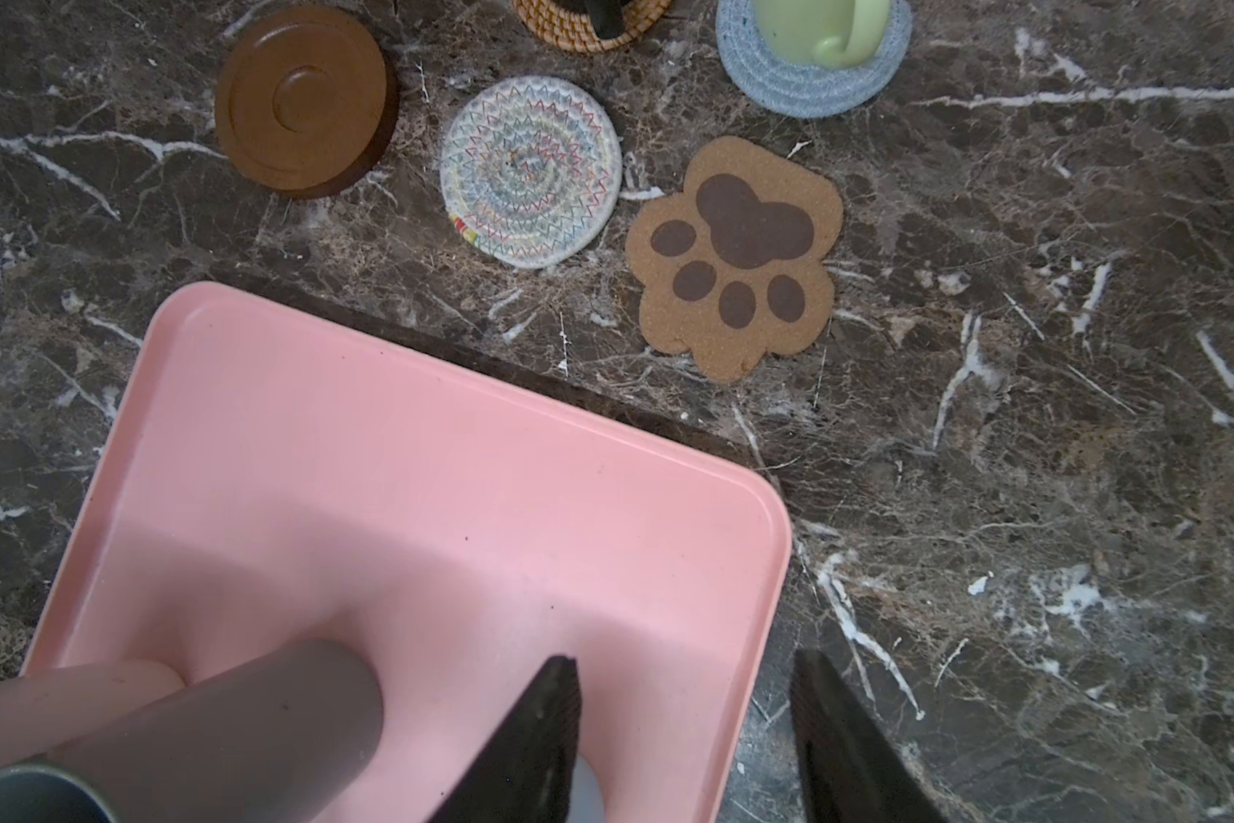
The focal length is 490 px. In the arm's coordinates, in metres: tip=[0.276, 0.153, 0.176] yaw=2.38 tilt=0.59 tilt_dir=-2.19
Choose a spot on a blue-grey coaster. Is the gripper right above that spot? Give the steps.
Blue-grey coaster: pixel (800, 91)
Going straight down, the gripper lands at: (709, 545)
Offset right in the picture ≈ 0.052 m
Offset up in the picture ≈ 0.232 m
Picture right, in the arm's axes = (cos(yaw), sin(yaw)) = (cos(2.38), sin(2.38)) = (-0.724, 0.690)
Picture up, in the arm's axes = (-sin(yaw), cos(yaw)) = (-0.690, -0.724)
Move = offset right * picture right + offset up * picture up = 0.052 * (-0.724, 0.690) + 0.232 * (-0.690, -0.724) = (-0.198, -0.132) m
New position = tip + move = (0.276, 0.153) + (-0.198, -0.132) = (0.078, 0.021) m
Distance to move = sqrt((-0.198)^2 + (-0.132)^2) = 0.238 m
Lined up (within 0.02 m)? 0.238 >= 0.02, so no
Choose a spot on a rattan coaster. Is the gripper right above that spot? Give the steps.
Rattan coaster: pixel (563, 27)
Going straight down, the gripper lands at: (709, 545)
Offset right in the picture ≈ -0.085 m
Offset up in the picture ≈ 0.279 m
Picture right, in the arm's axes = (cos(yaw), sin(yaw)) = (cos(2.38), sin(2.38)) = (-0.724, 0.690)
Picture up, in the arm's axes = (-sin(yaw), cos(yaw)) = (-0.690, -0.724)
Move = offset right * picture right + offset up * picture up = -0.085 * (-0.724, 0.690) + 0.279 * (-0.690, -0.724) = (-0.131, -0.261) m
New position = tip + move = (0.276, 0.153) + (-0.131, -0.261) = (0.145, -0.108) m
Distance to move = sqrt((-0.131)^2 + (-0.261)^2) = 0.292 m
Lined up (within 0.02 m)? 0.292 >= 0.02, so no
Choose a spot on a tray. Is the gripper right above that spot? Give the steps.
Tray: pixel (331, 485)
Going straight down, the gripper lands at: (709, 545)
Offset right in the picture ≈ -0.214 m
Offset up in the picture ≈ 0.029 m
Picture right, in the arm's axes = (cos(yaw), sin(yaw)) = (cos(2.38), sin(2.38)) = (-0.724, 0.690)
Picture up, in the arm's axes = (-sin(yaw), cos(yaw)) = (-0.690, -0.724)
Move = offset right * picture right + offset up * picture up = -0.214 * (-0.724, 0.690) + 0.029 * (-0.690, -0.724) = (0.135, -0.169) m
New position = tip + move = (0.276, 0.153) + (0.135, -0.169) = (0.411, -0.016) m
Distance to move = sqrt(0.135^2 + (-0.169)^2) = 0.216 m
Lined up (within 0.02 m)? 0.216 >= 0.02, so no
